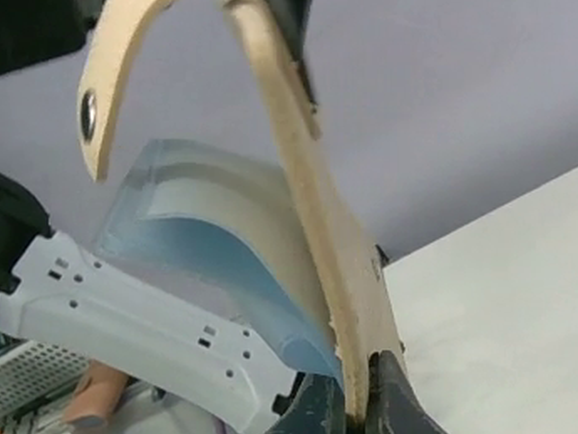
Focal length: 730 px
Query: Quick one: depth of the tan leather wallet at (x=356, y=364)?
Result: 11.9 cm.
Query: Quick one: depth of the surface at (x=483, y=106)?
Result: 74.1 cm.
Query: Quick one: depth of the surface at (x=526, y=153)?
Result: 77.1 cm.
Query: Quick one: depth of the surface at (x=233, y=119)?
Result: 74.2 cm.
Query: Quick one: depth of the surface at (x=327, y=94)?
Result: 73.1 cm.
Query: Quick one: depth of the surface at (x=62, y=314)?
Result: 46.8 cm.
